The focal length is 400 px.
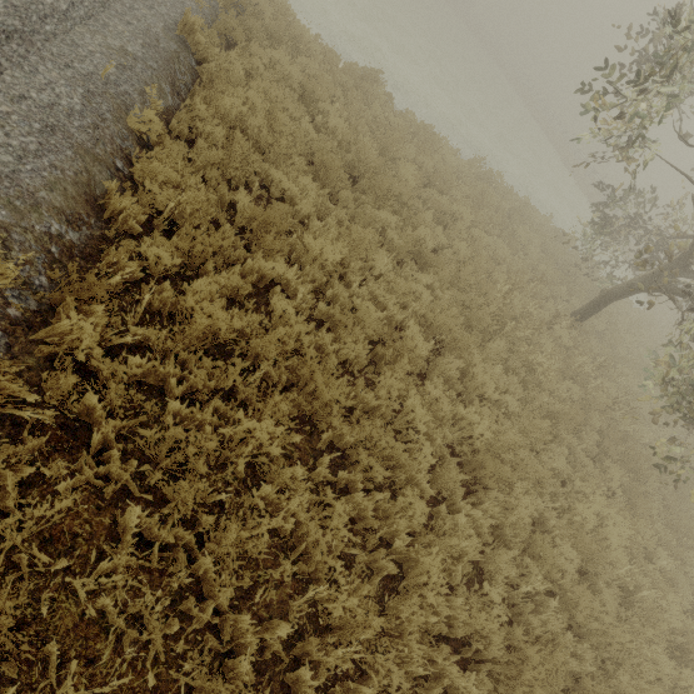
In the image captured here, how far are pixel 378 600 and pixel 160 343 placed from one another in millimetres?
3452

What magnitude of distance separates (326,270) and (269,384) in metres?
2.41

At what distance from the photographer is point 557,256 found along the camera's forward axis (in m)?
14.5

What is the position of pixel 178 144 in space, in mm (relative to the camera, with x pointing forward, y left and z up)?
(5798, 2428, 2896)

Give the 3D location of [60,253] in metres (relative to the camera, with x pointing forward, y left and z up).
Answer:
(3.82, 2.76, 0.90)

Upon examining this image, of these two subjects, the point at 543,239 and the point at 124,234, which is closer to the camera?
the point at 124,234

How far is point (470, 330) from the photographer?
8159 millimetres

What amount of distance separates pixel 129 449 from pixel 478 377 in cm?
525

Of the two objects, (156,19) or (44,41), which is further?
(156,19)

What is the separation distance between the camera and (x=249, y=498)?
3.65m

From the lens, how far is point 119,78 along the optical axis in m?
5.32

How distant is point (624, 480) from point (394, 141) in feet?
30.7

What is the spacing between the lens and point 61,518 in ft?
9.64

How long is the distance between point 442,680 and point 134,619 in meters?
2.93

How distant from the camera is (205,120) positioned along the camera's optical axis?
6339 millimetres

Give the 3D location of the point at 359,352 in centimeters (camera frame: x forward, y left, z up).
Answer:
(534, -16, -8)

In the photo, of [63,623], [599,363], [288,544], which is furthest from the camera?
[599,363]

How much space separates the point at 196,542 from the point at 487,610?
3.37 metres

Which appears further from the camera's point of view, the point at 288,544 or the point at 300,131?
the point at 300,131

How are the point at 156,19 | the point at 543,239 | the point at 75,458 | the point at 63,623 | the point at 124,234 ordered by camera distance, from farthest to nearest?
1. the point at 543,239
2. the point at 156,19
3. the point at 124,234
4. the point at 75,458
5. the point at 63,623

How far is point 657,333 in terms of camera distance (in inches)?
672

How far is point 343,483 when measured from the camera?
4422 millimetres
